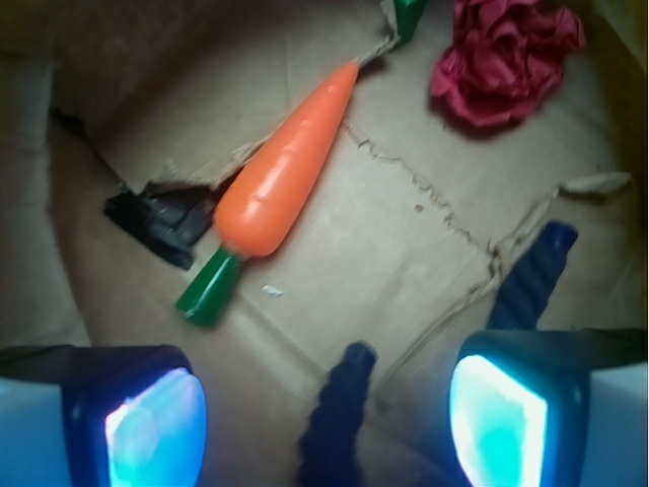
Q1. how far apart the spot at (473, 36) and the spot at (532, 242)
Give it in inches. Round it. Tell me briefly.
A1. Measured point to point, the spot at (473, 36) and the spot at (532, 242) are 3in apart.

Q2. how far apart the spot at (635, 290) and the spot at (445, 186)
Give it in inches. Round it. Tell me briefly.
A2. Measured point to point, the spot at (635, 290) and the spot at (445, 186) are 4in apart.

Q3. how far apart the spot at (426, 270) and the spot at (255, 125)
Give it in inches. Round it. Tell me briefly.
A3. Measured point to point, the spot at (426, 270) and the spot at (255, 125) are 4in apart.

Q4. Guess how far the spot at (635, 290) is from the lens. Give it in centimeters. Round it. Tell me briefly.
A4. In camera coordinates, the spot at (635, 290) has a depth of 13cm.

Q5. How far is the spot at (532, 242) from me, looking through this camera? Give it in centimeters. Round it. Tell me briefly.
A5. The spot at (532, 242) sits 14cm from the camera.

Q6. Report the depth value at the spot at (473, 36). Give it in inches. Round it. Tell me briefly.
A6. Along the camera's viewing axis, the spot at (473, 36) is 5in out.

